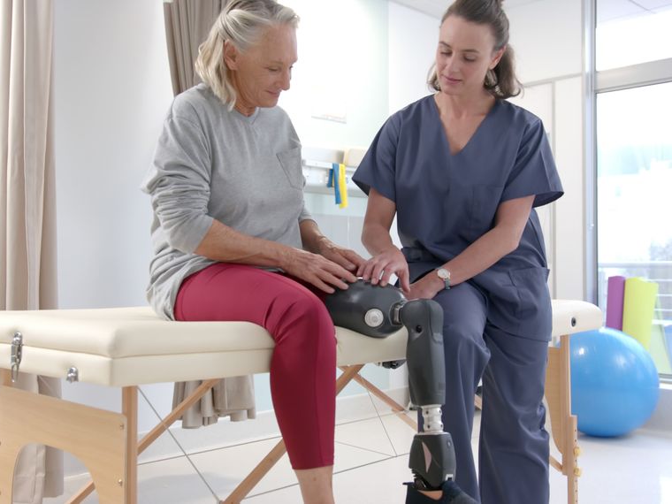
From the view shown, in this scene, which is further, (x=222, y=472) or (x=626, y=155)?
(x=626, y=155)

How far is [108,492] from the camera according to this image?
1278 millimetres

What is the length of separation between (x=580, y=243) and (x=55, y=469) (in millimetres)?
3063

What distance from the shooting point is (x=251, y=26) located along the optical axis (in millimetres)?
1580

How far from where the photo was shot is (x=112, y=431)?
1.28m

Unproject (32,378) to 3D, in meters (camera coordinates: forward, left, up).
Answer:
(2.16, 0.88, -0.37)

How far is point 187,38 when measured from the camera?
2.87m

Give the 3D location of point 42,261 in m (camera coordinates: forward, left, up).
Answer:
(2.28, 0.89, -0.03)

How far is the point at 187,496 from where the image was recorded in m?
2.53

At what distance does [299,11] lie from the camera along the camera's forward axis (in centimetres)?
372

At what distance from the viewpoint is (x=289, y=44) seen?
1.61m

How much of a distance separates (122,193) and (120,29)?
0.64 meters

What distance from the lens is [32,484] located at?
2.18 meters

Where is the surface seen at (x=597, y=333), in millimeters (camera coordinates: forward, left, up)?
(3481, -1167, -366)

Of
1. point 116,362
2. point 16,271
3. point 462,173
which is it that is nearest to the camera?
point 116,362

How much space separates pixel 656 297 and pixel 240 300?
3308mm

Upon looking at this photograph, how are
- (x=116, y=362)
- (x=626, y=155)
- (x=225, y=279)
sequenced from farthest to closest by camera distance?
(x=626, y=155) > (x=225, y=279) > (x=116, y=362)

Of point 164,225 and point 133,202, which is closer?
point 164,225

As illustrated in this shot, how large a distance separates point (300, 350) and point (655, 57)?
11.7 ft

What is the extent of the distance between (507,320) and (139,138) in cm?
177

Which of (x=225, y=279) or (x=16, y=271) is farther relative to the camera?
(x=16, y=271)

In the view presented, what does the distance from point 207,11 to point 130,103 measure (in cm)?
47

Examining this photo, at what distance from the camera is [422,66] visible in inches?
178
